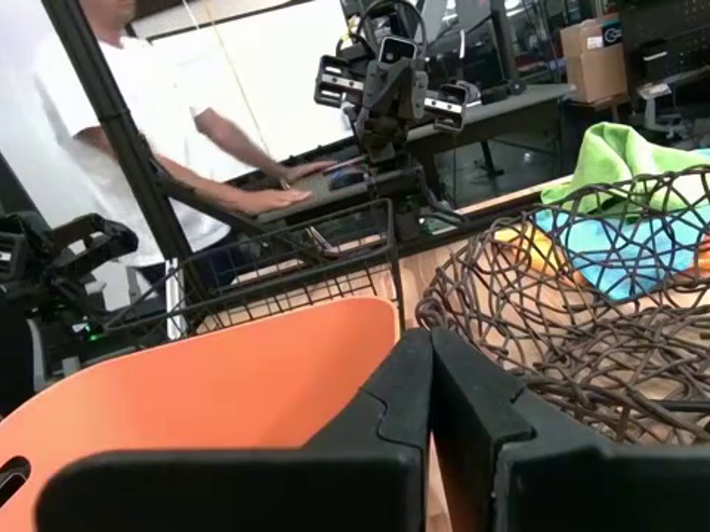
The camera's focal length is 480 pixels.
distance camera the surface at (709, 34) 1.927 metres.
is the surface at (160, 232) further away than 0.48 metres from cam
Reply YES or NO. YES.
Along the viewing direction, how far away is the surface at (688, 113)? 2.416 metres.
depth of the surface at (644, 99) 2.144 metres.
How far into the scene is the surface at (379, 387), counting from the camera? 0.075 metres.
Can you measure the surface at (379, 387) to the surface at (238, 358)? 0.307 metres.
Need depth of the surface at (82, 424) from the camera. 0.376 metres.
